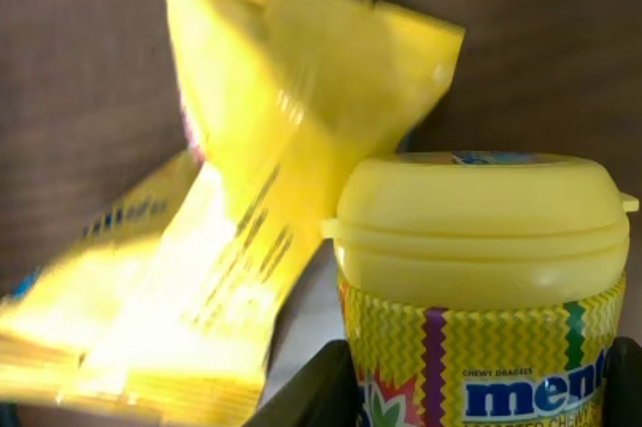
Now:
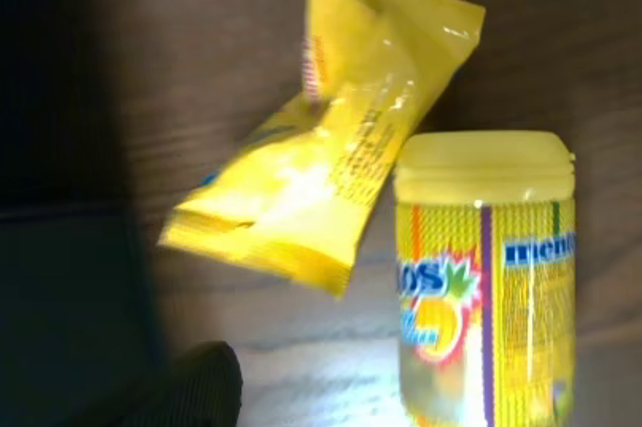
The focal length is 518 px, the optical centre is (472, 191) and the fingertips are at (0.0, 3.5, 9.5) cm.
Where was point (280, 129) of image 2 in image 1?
[144, 208]
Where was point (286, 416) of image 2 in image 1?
out of view
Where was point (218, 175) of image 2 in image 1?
[31, 286]
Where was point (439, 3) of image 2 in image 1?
[383, 25]
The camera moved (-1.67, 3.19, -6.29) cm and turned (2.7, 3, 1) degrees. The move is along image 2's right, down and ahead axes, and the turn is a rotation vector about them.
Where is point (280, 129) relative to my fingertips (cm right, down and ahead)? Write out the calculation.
Same point in image 1: (144, 208)
Lens distortion: small
With the camera's turn undone = (144, 208) rotated by (-2.7, -3, -1) degrees = (104, 240)
Parallax in x = 104 − 280 = -176 px
Pixels from centre = 104 − 472 = -368 px
Depth = (focal length × move right − pixels from centre × move ahead) ÷ parallax = (518 × (-1.67) − (-368) × (-6.29)) ÷ (-176) = (-865.06 − 2314.72) ÷ (-176) = -3179.78 ÷ (-176) = 18.1 cm
Right of the camera = (x − centre x) × depth ÷ focal length = (280 − 472) × 18.1 ÷ 518 = -6.7 cm
Down from the camera = (y − centre y) × depth ÷ focal length = (129 − 191) × 18.1 ÷ 518 = -2.2 cm
Offset = (right, down, depth) − fingertips = (-6.7, -2.2, 18.1) − (0.0, 3.5, 9.5) = (-6.7, -5.7, 8.6) cm
If I closed now, would that point be between the fingertips? no
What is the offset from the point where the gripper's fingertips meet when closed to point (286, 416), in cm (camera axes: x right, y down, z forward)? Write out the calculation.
Same point in image 1: out of view, so can't triangulate
Depth ≈ 20.7 cm
Right of the camera = (x − centre x) × depth ÷ focal length = (286 − 472) × 20.7 ÷ 518 = -7.4 cm
Down from the camera = (y − centre y) × depth ÷ focal length = (416 − 191) × 20.7 ÷ 518 = 9.0 cm
Offset = (right, down, depth) − fingertips = (-7.4, 9.0, 20.7) − (0.0, 3.5, 9.5) = (-7.4, 5.5, 11.2) cm
If I closed now, would that point be between the fingertips? no
